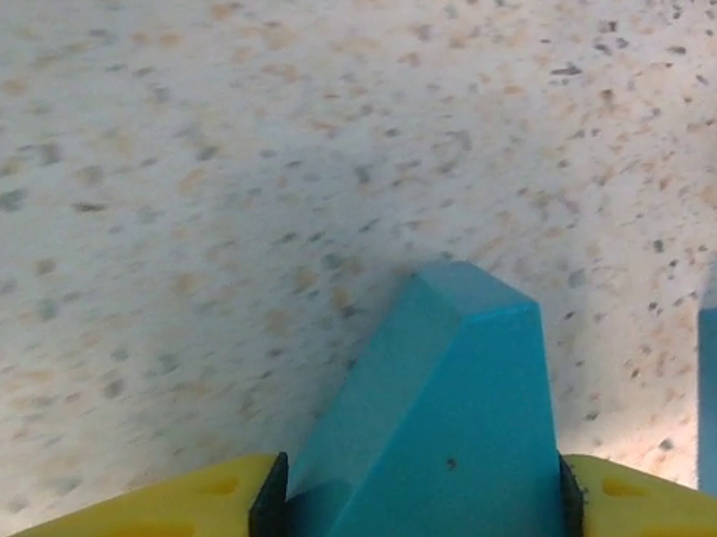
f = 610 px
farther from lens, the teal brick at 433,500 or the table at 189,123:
the table
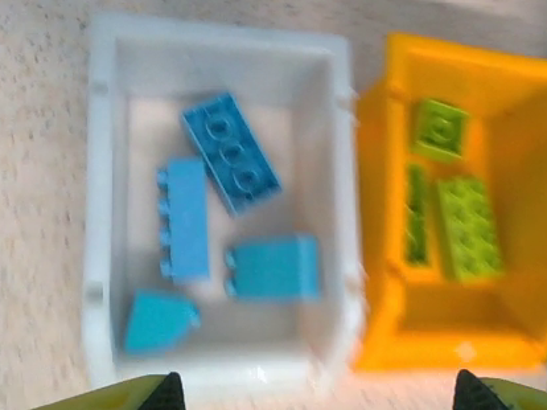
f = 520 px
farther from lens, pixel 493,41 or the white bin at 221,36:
pixel 493,41
